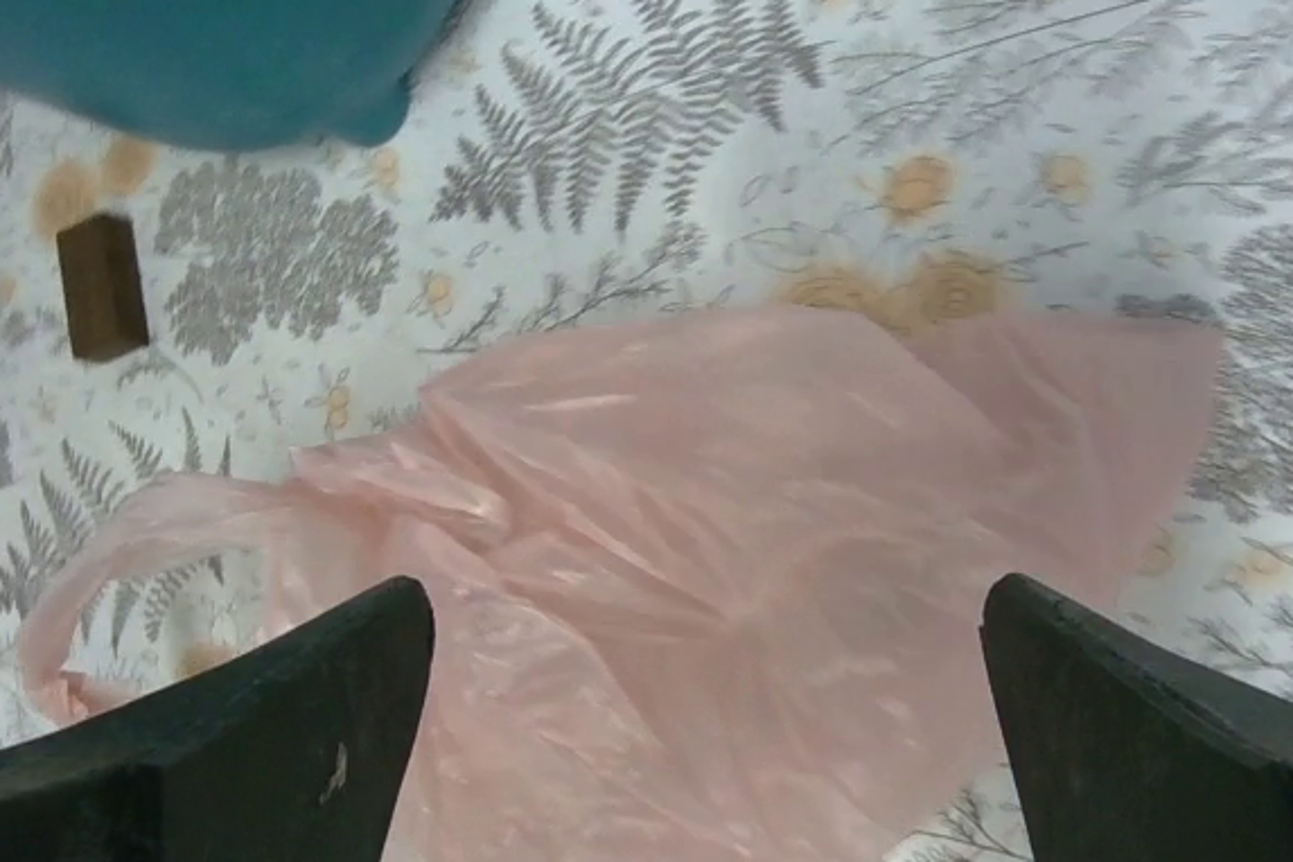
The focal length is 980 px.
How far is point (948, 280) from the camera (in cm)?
31.1
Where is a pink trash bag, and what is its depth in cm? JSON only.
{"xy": [711, 504], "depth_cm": 30.8}
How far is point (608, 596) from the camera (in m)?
0.315
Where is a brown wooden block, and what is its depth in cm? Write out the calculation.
Location: (100, 271)
Edges: (92, 218), (112, 357)
Size in pixels = √((112 − 92)² + (357 − 218)²) = 140 px
Physical size ≈ 6.2 cm
Depth = focal length × physical size / size in pixels = 980 × 6.2 / 140 = 43.4 cm
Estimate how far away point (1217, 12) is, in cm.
28.9
